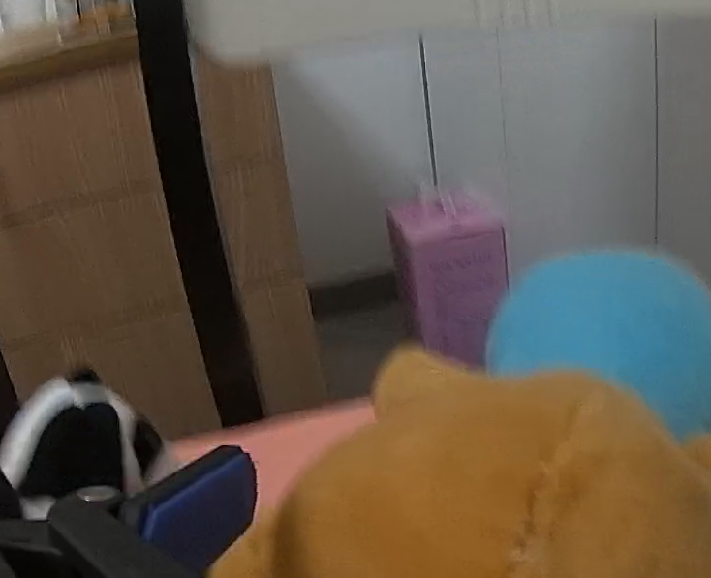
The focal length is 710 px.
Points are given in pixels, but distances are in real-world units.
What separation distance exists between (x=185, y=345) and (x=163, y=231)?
0.143 m

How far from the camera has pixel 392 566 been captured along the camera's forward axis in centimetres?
12.2

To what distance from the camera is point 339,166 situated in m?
1.246

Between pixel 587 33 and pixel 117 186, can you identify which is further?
pixel 117 186

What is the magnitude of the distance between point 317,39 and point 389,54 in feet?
3.099

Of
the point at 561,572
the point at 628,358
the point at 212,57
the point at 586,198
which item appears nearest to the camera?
the point at 561,572

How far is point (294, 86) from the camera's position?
118.5 cm

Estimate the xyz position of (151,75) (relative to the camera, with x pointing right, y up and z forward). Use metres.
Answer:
(-0.090, 0.090, 0.294)

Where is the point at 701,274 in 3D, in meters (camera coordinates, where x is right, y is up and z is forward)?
(0.267, 0.011, 0.518)

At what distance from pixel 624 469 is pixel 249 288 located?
29.07 inches

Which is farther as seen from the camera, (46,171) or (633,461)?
(46,171)

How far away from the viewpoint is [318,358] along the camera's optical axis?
2.990ft

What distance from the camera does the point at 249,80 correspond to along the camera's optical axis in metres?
0.751

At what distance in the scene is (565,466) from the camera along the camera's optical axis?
132mm

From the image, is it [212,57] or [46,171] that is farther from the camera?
[46,171]

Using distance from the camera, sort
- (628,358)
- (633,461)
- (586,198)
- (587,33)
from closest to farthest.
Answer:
(633,461) < (628,358) < (587,33) < (586,198)

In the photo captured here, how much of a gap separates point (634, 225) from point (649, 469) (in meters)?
0.530

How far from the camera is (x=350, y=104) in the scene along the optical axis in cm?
121.5

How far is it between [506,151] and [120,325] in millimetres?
538

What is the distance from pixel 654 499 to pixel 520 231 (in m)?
0.838

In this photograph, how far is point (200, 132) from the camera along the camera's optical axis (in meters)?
0.303

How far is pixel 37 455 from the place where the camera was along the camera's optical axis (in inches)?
7.80

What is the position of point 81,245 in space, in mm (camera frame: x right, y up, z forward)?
(-311, 47, 778)
